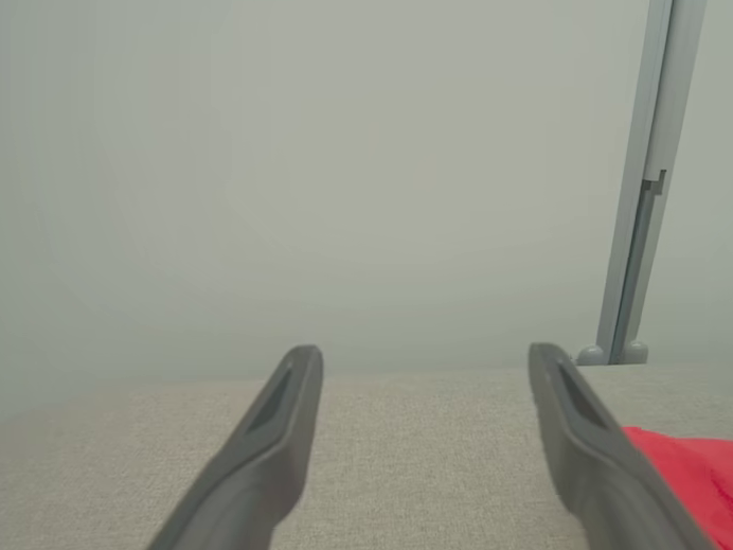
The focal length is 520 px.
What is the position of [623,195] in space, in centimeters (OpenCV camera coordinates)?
(35.2, -11.1, 68.5)

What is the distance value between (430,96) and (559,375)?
1.991 ft

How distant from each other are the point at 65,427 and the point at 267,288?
32.8cm

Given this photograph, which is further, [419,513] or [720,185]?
[720,185]

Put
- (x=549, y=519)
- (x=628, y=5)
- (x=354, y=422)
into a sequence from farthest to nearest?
(x=628, y=5)
(x=354, y=422)
(x=549, y=519)

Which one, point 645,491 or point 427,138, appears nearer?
point 645,491

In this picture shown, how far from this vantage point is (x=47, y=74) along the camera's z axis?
646mm

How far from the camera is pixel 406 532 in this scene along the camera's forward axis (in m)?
0.287

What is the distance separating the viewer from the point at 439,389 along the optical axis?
0.441 m

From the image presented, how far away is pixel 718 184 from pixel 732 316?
0.215 m

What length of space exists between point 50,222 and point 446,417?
572mm

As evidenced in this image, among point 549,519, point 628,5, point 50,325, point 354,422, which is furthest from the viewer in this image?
point 50,325

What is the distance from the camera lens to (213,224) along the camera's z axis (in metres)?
0.703

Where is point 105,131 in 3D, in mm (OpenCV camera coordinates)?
(-305, -168, 667)

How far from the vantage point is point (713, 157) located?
2.202 feet

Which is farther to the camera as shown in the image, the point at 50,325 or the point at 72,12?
the point at 50,325

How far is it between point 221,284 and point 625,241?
565mm

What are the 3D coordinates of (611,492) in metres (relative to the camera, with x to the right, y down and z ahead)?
(0.035, 0.031, 0.069)

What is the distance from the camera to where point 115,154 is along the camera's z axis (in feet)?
2.215

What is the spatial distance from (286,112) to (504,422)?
45.9cm

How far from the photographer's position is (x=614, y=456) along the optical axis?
7.3 centimetres

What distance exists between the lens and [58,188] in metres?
0.688

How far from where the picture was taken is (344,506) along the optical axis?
312 millimetres
